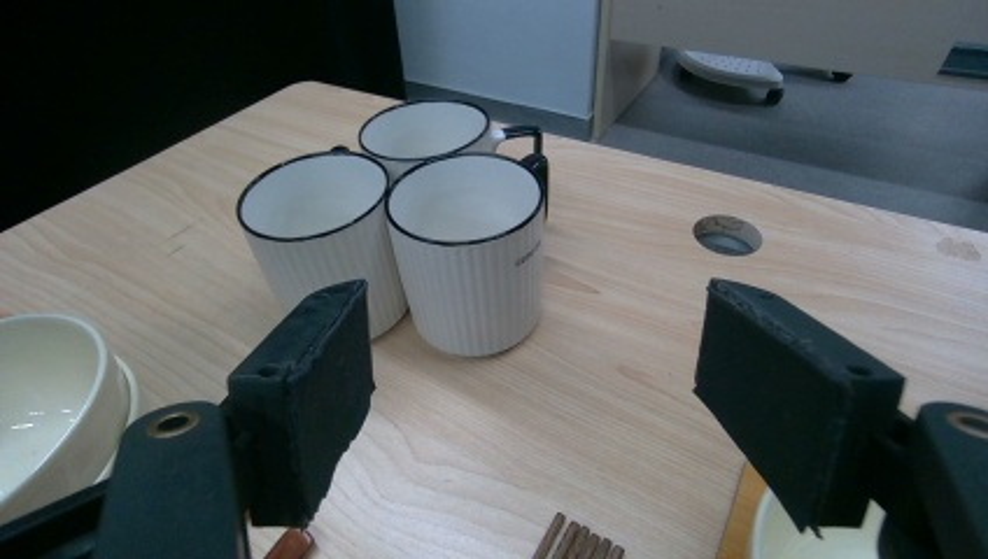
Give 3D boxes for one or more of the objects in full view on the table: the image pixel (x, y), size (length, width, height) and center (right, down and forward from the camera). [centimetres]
white ribbed mug: [467, 229], [9.6, 9.0, 9.6], [-0.8, -1.4, 31.0] cm

